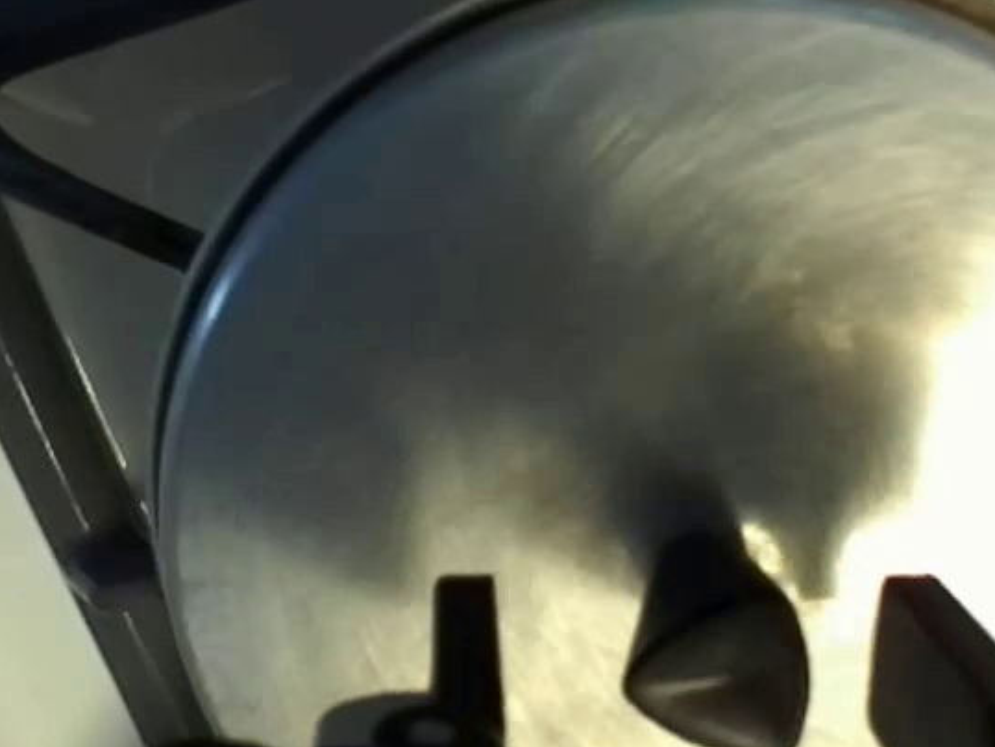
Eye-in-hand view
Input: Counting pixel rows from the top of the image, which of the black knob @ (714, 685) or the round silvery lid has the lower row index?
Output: the round silvery lid
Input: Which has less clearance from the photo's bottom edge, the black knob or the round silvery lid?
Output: the black knob
